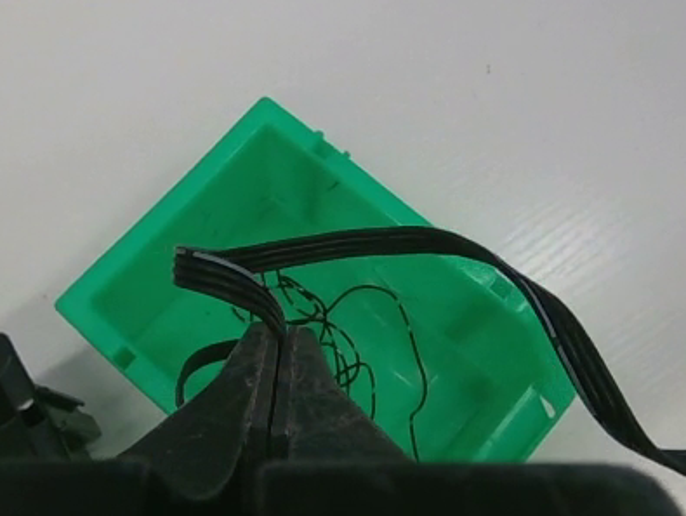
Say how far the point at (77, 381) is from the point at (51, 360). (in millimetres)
17 millimetres
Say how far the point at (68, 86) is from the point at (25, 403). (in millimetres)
198 millimetres
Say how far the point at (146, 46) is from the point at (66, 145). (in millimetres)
72 millimetres
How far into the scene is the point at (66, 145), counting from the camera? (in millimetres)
353 millimetres
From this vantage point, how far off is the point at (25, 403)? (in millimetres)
235 millimetres
